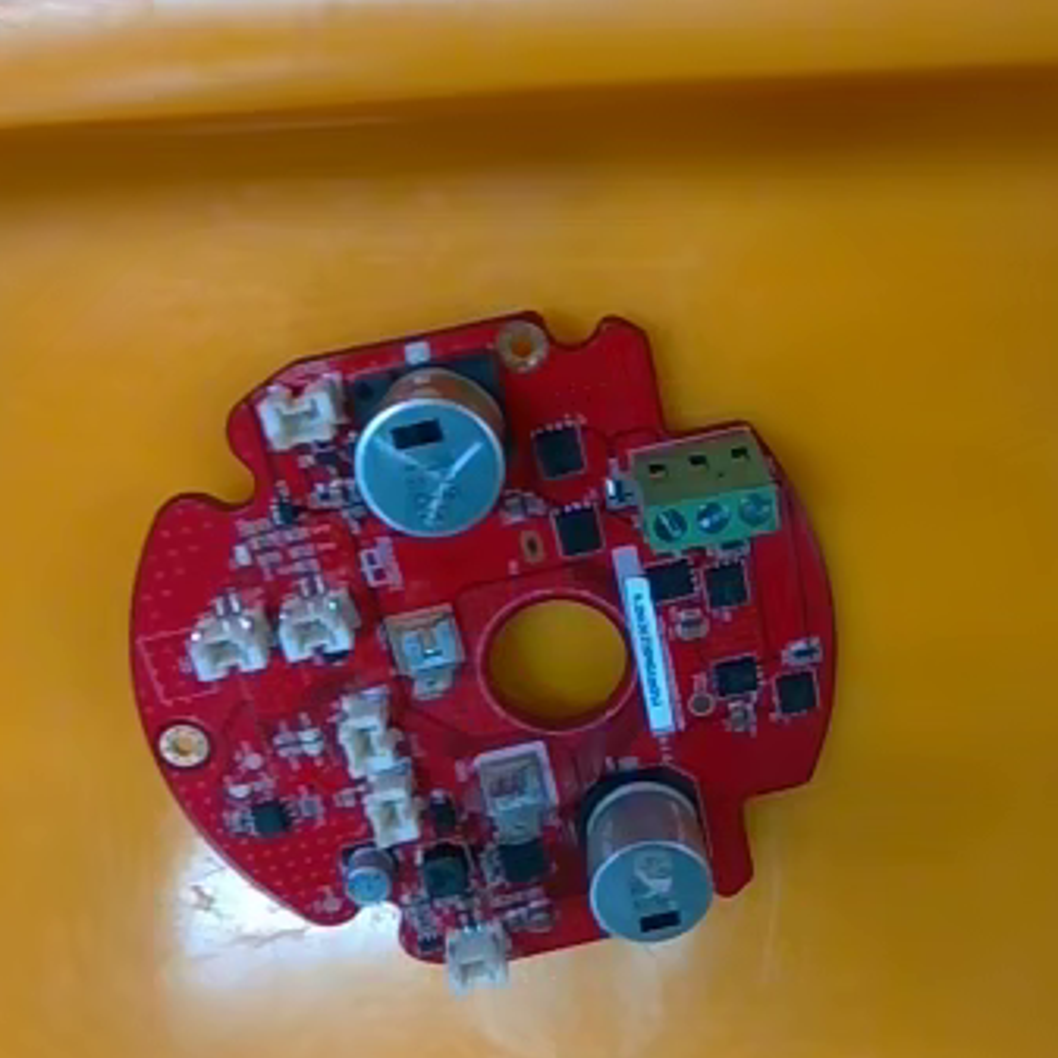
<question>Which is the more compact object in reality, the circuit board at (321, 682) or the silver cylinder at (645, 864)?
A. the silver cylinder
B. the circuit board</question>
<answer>A</answer>
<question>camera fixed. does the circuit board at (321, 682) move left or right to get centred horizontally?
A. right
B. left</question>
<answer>A</answer>
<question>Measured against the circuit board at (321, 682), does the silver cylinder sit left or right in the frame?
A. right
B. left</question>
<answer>A</answer>
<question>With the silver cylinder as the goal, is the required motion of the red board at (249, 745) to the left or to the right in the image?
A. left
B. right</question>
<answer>B</answer>
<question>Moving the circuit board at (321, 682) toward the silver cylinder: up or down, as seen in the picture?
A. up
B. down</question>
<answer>B</answer>
